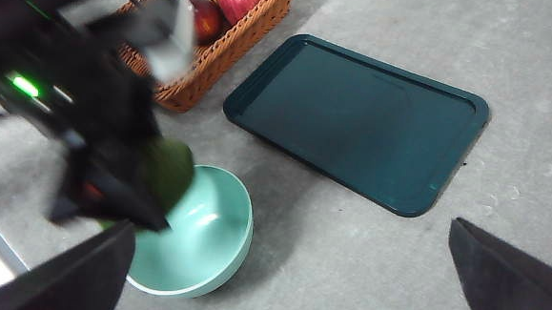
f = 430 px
Q1. Up or down, and how much, to bring the fingers in line with the bowl located at x=196, y=236 in the wrist camera picture?
A1. A correction of 0.173 metres down.

Q2. How much further along its pointing direction must the tool tip go to reach the level of the bowl located at x=196, y=236?
A2. About 0.244 metres, forward only.

Q3. Does the avocado located at x=165, y=171 lie left or right of the jaws?
A3. It's left for the avocado located at x=165, y=171.

Q4. How big is the sideways gap from the hand to the dark flat tray located at x=355, y=119, and which way?
A4. My estimate is 0.069 metres to the right.

Q5. What side-to-side motion aligns the claw with the bowl located at x=196, y=236?
A5. Around 0.091 metres to the left.

